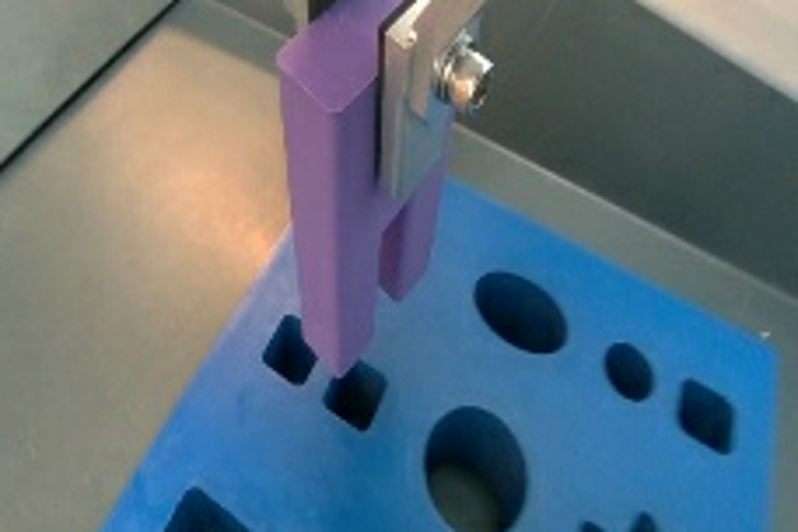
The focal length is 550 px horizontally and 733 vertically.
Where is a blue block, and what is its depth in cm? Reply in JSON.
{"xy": [544, 467], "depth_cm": 22.7}
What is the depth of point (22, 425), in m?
0.290
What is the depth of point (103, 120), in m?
0.403
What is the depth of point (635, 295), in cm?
26.8
